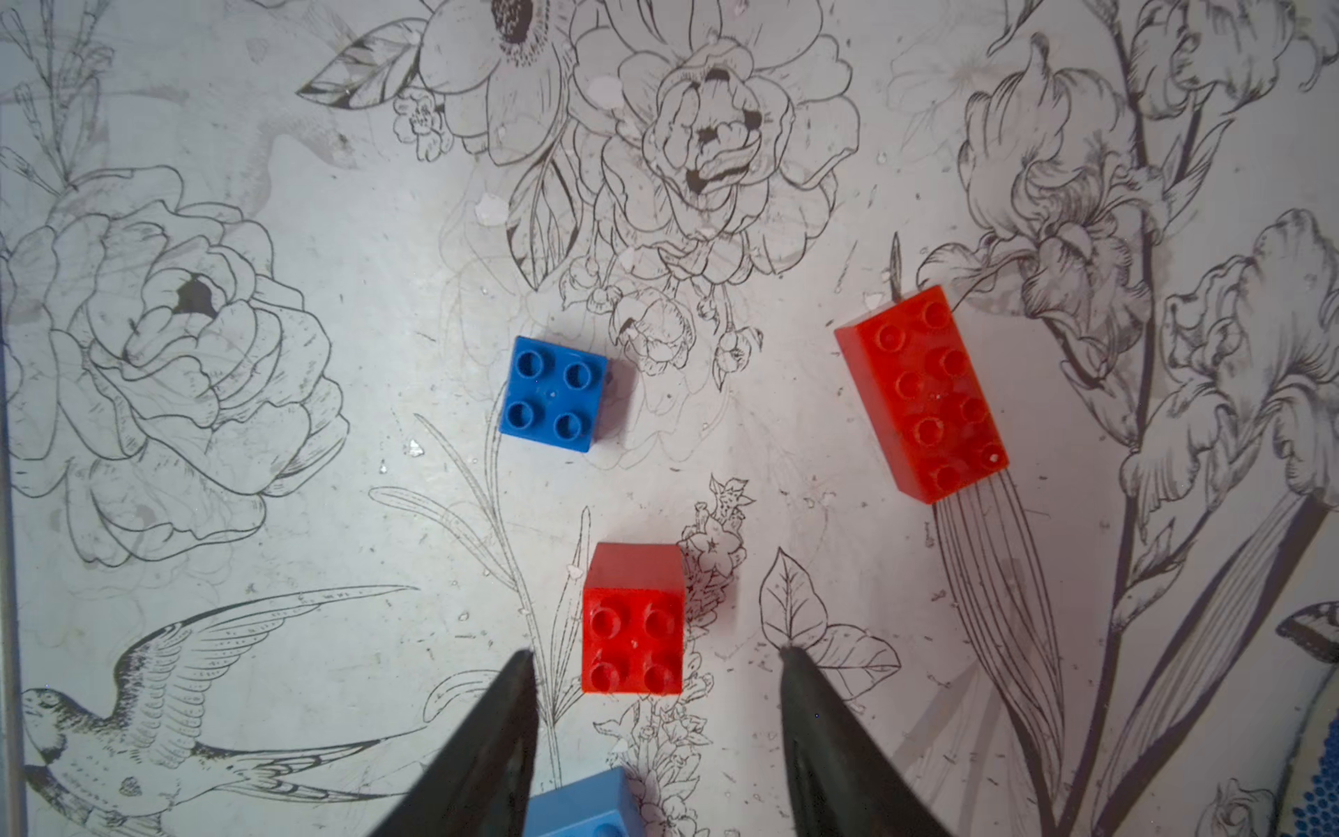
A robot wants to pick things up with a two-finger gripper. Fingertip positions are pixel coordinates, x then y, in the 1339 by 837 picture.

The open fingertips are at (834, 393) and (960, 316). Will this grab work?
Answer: Yes

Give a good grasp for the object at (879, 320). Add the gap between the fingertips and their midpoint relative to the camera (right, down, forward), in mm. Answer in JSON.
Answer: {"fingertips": [[844, 429], [981, 360]], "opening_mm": 55, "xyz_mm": [93, -5, 172]}

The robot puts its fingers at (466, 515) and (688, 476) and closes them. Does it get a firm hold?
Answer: No

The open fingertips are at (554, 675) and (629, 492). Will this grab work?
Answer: Yes

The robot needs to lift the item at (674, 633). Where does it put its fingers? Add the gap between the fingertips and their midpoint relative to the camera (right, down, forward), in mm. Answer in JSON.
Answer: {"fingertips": [[563, 594], [709, 599]], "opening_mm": 53, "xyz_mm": [-8, 63, 170]}

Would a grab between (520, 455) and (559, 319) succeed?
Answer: Yes

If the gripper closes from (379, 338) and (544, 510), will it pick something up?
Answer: No

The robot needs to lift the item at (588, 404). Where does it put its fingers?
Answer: [[489, 376], [633, 412]]

